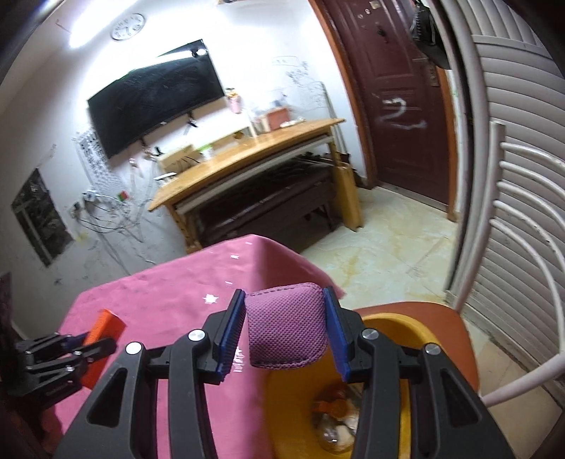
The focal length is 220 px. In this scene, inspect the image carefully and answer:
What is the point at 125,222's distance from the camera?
1.353 metres

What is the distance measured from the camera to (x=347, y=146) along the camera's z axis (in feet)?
5.905

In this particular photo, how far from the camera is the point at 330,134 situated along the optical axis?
1.106 m

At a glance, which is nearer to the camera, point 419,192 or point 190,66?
point 190,66

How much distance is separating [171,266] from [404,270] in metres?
1.098

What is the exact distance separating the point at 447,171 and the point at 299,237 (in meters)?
1.156

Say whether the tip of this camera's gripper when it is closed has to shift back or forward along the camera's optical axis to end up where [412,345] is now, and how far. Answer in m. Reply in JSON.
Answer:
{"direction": "forward", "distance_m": 0.099}

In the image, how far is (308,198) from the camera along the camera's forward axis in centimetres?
124.5

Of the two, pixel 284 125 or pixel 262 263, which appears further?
pixel 284 125

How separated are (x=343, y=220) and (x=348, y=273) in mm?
459

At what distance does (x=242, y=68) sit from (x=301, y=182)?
3.490ft

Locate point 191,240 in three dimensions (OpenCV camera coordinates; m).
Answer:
(-0.481, 0.002, 1.064)

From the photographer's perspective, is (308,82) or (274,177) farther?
(308,82)

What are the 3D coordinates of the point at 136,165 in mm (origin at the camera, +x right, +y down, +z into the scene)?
(-1066, -545, 1238)

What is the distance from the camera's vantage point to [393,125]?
4.163 ft

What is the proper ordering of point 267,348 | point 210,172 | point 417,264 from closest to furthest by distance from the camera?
point 267,348
point 210,172
point 417,264

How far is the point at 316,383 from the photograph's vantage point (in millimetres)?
323

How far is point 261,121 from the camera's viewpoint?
139.2cm

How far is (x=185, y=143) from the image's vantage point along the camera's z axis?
134.2cm

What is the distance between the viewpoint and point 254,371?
0.154 m

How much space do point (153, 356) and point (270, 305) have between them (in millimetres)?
65

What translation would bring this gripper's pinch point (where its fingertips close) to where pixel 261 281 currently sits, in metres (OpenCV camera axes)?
(-0.027, 0.011, 0.114)

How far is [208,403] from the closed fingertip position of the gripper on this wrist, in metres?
0.112

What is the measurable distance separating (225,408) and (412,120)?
1620 millimetres

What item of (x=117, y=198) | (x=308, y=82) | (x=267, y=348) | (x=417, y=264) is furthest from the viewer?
(x=308, y=82)

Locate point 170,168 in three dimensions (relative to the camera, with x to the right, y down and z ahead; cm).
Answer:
(-82.2, -51.9, 135.6)

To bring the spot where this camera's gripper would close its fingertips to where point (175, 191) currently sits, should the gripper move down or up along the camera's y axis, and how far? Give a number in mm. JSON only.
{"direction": "up", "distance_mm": 260}
